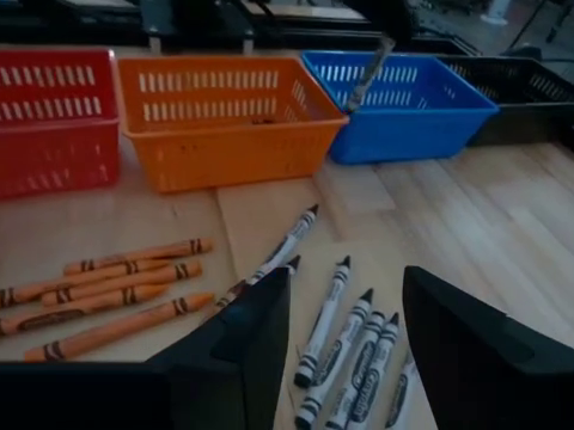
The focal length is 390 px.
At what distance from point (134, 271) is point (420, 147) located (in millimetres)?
254

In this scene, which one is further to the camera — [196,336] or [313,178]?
[313,178]

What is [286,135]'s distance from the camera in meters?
0.271

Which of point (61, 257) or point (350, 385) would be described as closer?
point (350, 385)

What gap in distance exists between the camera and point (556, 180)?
0.362 metres

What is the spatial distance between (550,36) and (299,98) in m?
4.072

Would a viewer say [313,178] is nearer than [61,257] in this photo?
No

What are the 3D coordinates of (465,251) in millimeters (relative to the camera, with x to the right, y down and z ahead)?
(132, 27, 278)

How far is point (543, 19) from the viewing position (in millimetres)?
3595

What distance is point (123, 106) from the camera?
25.1 cm

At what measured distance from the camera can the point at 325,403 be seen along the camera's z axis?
186mm

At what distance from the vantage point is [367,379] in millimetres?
195

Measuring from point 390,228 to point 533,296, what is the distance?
0.107 meters

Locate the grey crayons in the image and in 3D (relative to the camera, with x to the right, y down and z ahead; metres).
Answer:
[347, 329], at (0.034, 0.064, 0.215)

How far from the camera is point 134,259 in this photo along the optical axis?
0.762ft

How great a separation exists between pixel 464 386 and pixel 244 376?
0.041m

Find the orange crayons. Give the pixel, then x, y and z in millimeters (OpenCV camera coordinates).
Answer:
(91, 293), at (-105, 42, 213)

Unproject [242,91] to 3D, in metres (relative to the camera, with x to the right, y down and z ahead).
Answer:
(-0.039, -0.110, 0.348)

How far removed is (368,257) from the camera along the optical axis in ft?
0.860
